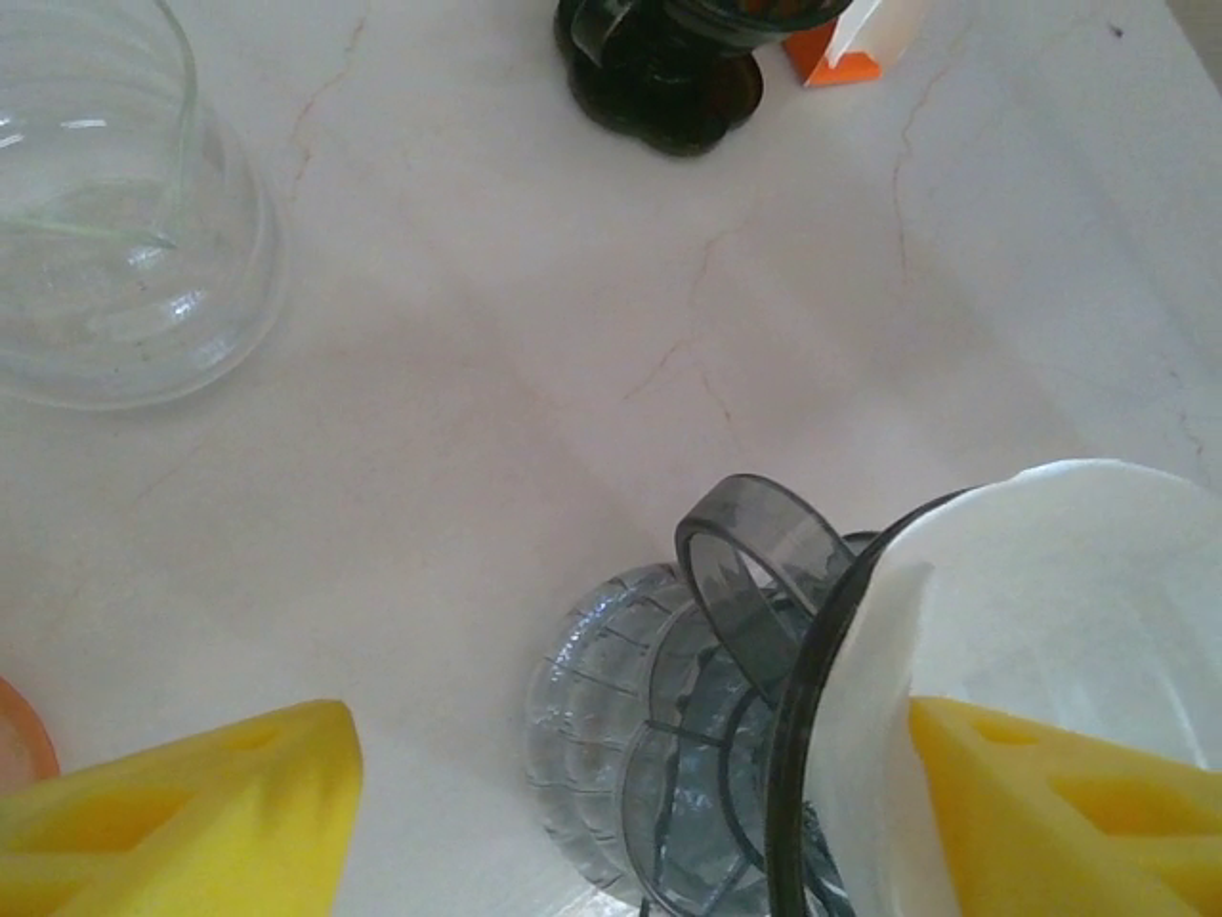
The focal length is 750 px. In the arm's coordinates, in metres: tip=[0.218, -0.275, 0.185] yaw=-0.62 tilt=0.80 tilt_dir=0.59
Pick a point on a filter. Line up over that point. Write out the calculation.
Filter: at (1068, 591)
Spot straight below the gripper: (449, 704)
Gap right in the image ≈ 0.079 m
Gap up in the image ≈ 0.020 m
Image right, in the arm's axes = (cos(yaw), sin(yaw)) = (cos(-0.62), sin(-0.62)) = (0.814, -0.581)
Image up, in the arm's axes = (-sin(yaw), cos(yaw)) = (0.581, 0.814)
Move = gap right × image right + gap up × image up = 0.079 × (0.814, -0.581) + 0.020 × (0.581, 0.814) = (0.076, -0.030) m
New position = tip + move = (0.218, -0.275) + (0.076, -0.030) = (0.294, -0.305) m
Distance to move = √(0.076² + (-0.030)²) = 0.082 m
Lined up before the move (within 0.02 m)? 0.082 ≥ 0.02, so no
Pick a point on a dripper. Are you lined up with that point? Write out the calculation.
Dripper: at (736, 757)
Spot straight below the gripper: (449, 704)
Gap right in the image ≈ 0.051 m
Gap up in the image ≈ -0.010 m
Image right, in the arm's axes = (cos(yaw), sin(yaw)) = (cos(-0.62), sin(-0.62)) = (0.814, -0.581)
Image up, in the arm's axes = (-sin(yaw), cos(yaw)) = (0.581, 0.814)
Move = gap right × image right + gap up × image up = 0.051 × (0.814, -0.581) + (-0.010) × (0.581, 0.814) = (0.036, -0.038) m
New position = tip + move = (0.218, -0.275) + (0.036, -0.038) = (0.254, -0.313) m
Distance to move = √(0.036² + (-0.038)²) = 0.052 m
Lined up (within 0.02 m)? 0.052 ≥ 0.02, so no
